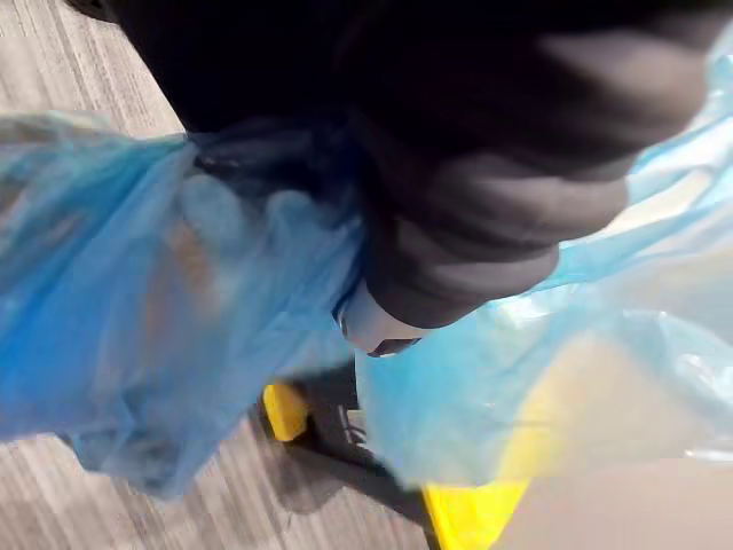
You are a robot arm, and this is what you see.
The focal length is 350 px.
What distance is the surface at (357, 181) from the camera at (m)? Answer in JSON.
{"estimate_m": 0.080}
Estimate depth: the surface at (263, 380). Use m. Answer in JSON.
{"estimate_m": 0.145}
depth check: the surface at (239, 172) vs the surface at (459, 274), which is farther
Answer in JSON.
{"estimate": "surface at (239, 172)"}
Give me the range from the camera to the surface at (400, 321). Use m. Answer in JSON.
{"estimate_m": 0.091}
Compute the depth of the surface at (97, 238) in camera coordinates. Use m. Answer in JSON.
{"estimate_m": 0.104}
Estimate depth: the surface at (325, 118). Use m. Answer in JSON.
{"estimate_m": 0.089}
In three-dimensional space, how far apart are the surface at (239, 172) and the surface at (97, 238) (m)? Answer in JSON.
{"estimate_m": 0.049}
